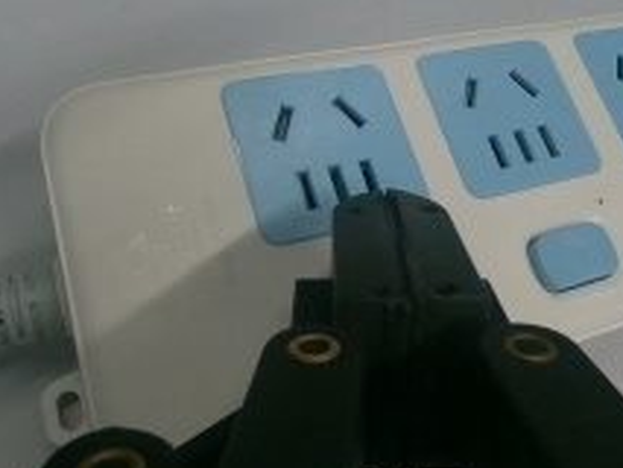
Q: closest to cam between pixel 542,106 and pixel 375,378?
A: Pixel 375,378 is in front.
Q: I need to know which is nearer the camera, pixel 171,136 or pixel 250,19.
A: Should be pixel 171,136.
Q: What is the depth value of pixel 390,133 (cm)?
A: Its depth is about 12.5 cm.
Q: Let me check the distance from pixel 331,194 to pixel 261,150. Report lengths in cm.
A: approx 1.5 cm
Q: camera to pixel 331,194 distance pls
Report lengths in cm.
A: Pixel 331,194 sits about 11.8 cm away.
